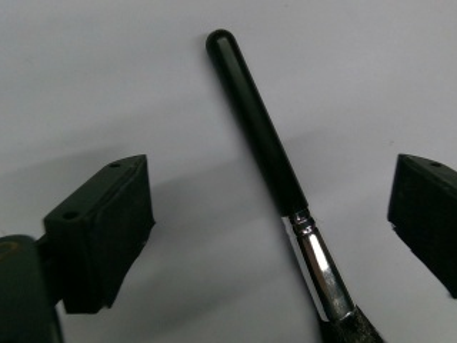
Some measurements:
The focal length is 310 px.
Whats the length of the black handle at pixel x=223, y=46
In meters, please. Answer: In the real world, the longest dimension of the black handle at pixel x=223, y=46 is about 0.074 m.
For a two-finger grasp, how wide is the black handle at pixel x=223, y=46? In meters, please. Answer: The span of the black handle at pixel x=223, y=46 from edge to edge is 0.011 m.
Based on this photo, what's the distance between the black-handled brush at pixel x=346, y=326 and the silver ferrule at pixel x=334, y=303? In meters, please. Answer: The black-handled brush at pixel x=346, y=326 and the silver ferrule at pixel x=334, y=303 sit about 0.010 m from each other.
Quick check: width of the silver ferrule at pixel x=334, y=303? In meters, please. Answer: The span of the silver ferrule at pixel x=334, y=303 from edge to edge is 0.012 m.
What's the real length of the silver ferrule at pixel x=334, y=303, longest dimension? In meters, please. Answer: The actual length of the silver ferrule at pixel x=334, y=303 is close to 0.045 m.
